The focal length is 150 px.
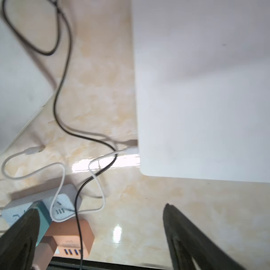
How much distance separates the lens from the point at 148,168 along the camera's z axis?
0.218 meters

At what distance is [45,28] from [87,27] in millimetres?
58

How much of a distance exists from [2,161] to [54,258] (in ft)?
0.785

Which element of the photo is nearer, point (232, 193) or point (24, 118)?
point (24, 118)

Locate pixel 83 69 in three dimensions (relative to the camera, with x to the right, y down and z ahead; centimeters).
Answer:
(-6.9, -8.2, 18.9)

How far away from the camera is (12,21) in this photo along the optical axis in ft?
0.560

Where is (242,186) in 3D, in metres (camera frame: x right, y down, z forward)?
(0.132, 0.061, 0.231)

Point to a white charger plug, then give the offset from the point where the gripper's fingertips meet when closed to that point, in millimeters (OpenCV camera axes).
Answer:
[131, 149], offset (14, -29, 129)

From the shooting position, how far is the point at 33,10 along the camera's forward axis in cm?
16.7

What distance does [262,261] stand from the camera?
26.6cm

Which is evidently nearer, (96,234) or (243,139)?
(243,139)

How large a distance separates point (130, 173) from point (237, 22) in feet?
0.646

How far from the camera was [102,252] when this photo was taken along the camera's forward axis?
0.296 meters

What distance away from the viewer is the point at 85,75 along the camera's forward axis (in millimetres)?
192

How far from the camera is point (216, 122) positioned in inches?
7.69

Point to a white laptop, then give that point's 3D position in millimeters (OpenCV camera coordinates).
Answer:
(216,93), at (85, -42, 186)

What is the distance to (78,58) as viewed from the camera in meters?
0.185

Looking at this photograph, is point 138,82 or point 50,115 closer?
point 138,82

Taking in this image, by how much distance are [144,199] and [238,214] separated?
122 mm
